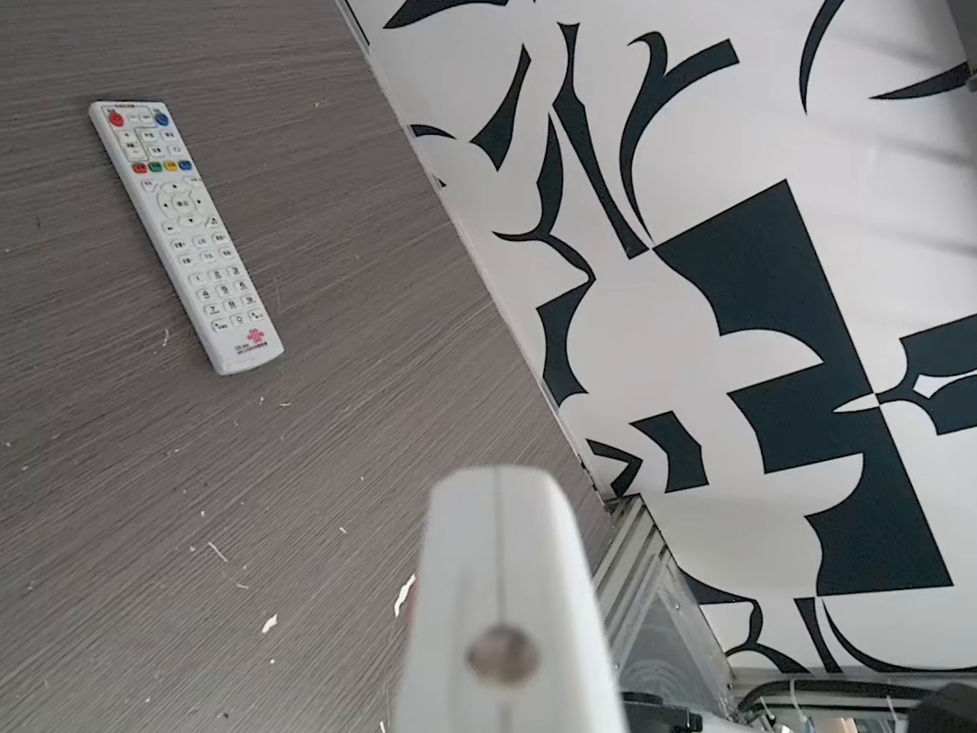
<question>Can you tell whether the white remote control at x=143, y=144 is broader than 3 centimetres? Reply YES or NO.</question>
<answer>YES.</answer>
